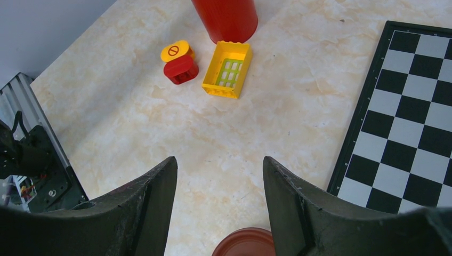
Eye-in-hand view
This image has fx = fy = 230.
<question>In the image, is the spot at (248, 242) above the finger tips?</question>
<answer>No.</answer>
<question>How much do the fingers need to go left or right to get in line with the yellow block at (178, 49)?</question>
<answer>9.1 cm left.</answer>
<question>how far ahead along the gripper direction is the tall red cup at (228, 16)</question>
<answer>Roughly 31.9 cm.</answer>
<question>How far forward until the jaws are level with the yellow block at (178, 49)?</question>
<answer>33.7 cm ahead.</answer>
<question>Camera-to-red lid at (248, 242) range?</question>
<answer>It's roughly 28.9 cm from the lens.</answer>
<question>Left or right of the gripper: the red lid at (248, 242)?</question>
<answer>That's right.</answer>
